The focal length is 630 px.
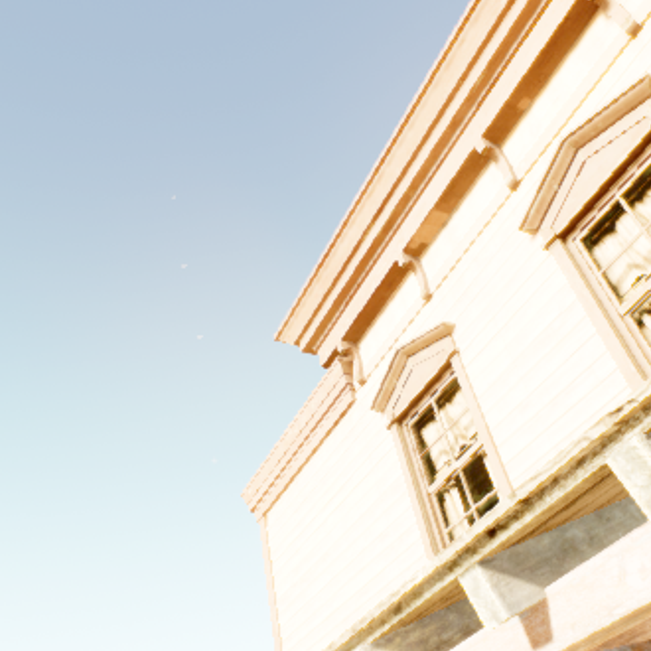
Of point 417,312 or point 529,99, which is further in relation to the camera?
point 417,312

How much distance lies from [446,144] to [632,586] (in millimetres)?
4884

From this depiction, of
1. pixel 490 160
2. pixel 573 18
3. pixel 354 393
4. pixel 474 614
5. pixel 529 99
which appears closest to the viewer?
pixel 474 614

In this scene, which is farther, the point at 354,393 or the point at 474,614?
the point at 354,393

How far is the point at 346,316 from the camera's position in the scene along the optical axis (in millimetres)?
7216

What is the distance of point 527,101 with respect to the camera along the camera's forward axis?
5279 mm

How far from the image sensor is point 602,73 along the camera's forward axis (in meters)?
4.57

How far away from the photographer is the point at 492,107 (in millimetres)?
5397

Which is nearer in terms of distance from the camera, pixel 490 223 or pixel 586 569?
pixel 586 569

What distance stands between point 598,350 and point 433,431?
227cm

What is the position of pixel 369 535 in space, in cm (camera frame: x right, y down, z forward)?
(48, 217, 643)

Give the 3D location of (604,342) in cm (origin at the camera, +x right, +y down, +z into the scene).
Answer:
(192, 12, 414)

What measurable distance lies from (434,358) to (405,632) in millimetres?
3715

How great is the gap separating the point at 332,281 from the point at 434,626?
16.6 feet

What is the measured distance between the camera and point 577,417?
4.28 meters

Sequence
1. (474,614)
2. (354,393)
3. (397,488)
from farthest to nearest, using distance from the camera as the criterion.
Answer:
(354,393) > (397,488) > (474,614)

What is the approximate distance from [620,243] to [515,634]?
11.2 feet

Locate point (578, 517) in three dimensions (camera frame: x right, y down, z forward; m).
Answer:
(0.91, 0.69, 2.16)

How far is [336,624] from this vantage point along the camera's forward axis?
6.74 meters

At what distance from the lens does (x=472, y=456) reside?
5.36 metres

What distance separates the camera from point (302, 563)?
7677 mm

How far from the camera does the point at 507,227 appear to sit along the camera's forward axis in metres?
5.28

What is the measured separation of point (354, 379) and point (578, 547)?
5222mm
